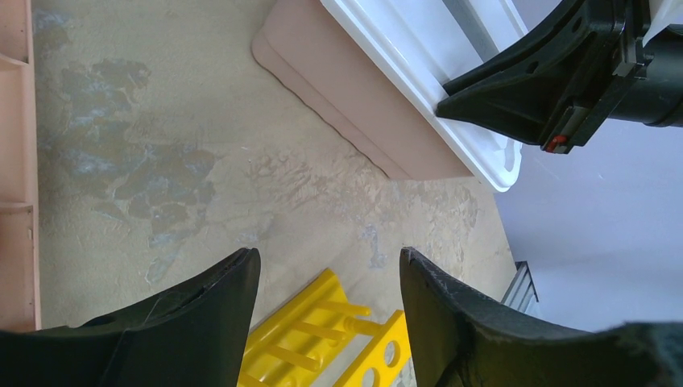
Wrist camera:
From where the picture was taken, the spot at pixel (427,184) is about 52 cm away.
The spot at pixel (41,275) is at a depth of 22 cm.
The spot at pixel (345,242) is at a depth of 40 cm.
The spot at pixel (585,199) sits 60 cm from the camera.
